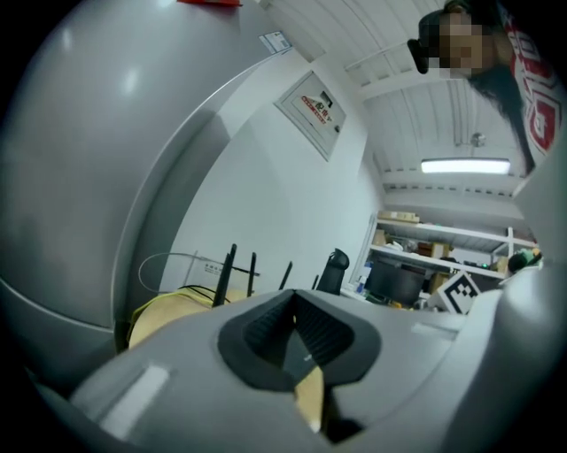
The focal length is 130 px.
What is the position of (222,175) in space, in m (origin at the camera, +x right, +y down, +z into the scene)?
(-0.250, -0.189, 0.473)

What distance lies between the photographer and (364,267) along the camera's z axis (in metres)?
1.639

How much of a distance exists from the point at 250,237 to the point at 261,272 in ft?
0.638

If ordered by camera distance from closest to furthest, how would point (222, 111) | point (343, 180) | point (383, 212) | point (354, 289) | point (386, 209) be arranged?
point (222, 111) < point (343, 180) < point (354, 289) < point (383, 212) < point (386, 209)

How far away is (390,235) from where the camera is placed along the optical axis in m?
1.868

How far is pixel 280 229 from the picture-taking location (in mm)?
661

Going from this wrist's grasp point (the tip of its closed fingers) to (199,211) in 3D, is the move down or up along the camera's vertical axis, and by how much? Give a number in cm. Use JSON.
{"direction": "up", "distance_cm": 9.9}

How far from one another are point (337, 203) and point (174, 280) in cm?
101.4

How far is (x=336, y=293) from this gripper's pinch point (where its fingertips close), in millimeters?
1352

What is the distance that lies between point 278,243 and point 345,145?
89.3cm

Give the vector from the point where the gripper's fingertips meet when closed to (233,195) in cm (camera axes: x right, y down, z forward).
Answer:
(-22.4, -17.1, 39.9)

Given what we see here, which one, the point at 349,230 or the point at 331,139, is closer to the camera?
the point at 331,139

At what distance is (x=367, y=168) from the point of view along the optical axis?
1.672m

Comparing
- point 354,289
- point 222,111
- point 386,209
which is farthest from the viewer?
point 386,209

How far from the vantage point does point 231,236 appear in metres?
0.526

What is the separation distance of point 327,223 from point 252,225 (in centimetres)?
51.1

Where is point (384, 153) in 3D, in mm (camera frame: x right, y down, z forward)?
(1555, -1143, 1730)

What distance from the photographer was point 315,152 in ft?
2.405

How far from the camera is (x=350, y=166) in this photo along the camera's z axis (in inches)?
38.08

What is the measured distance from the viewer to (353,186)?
101.6cm

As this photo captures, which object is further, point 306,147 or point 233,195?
point 306,147

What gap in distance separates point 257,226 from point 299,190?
0.300 metres

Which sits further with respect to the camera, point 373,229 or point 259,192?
point 373,229

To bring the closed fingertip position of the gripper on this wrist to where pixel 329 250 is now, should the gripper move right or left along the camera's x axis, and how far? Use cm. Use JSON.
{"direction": "right", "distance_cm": 29.2}

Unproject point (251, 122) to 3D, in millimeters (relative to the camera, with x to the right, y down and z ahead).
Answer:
(-159, -450, 496)

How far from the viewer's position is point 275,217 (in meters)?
0.637

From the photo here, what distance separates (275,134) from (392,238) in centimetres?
231.5
